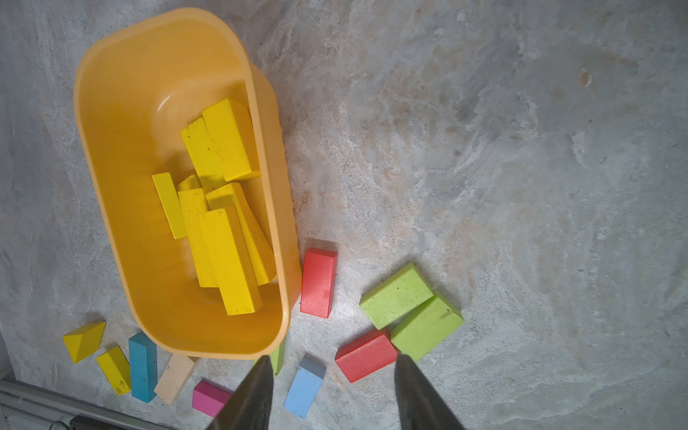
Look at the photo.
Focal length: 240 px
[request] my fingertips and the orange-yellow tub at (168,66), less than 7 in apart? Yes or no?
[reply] no
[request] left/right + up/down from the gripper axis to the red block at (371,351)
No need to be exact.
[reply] right: 3 cm and down: 12 cm
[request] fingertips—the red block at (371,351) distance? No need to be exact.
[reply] approx. 16 cm
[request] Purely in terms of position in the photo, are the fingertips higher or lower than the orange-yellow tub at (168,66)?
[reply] lower
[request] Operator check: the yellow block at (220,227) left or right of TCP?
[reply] left
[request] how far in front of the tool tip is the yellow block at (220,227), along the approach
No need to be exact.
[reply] approx. 12 cm
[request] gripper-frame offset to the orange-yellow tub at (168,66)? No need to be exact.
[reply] left: 15 cm, up: 11 cm and forward: 18 cm
